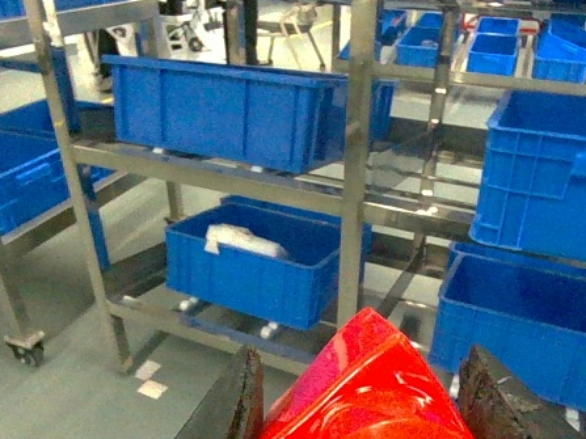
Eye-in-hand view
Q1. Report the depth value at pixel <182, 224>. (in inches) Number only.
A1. 55.1

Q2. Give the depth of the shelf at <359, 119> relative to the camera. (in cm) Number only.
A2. 84.6

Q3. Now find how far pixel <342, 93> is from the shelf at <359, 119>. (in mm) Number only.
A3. 236

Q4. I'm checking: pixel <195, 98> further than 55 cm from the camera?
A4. Yes.

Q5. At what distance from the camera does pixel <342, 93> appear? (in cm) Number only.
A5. 106.3

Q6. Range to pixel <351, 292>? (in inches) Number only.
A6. 39.3

